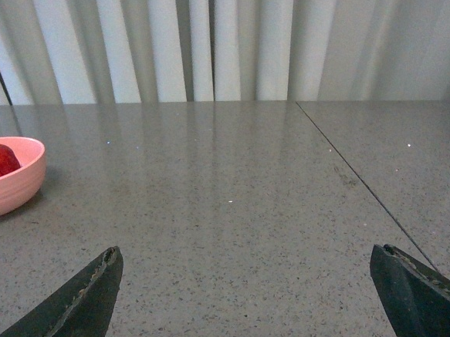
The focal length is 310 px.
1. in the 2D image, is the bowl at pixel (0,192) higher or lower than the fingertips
higher
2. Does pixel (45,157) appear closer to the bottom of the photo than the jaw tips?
no
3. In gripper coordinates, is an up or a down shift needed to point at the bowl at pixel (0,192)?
down
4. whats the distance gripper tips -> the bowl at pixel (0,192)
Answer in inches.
11.2 in
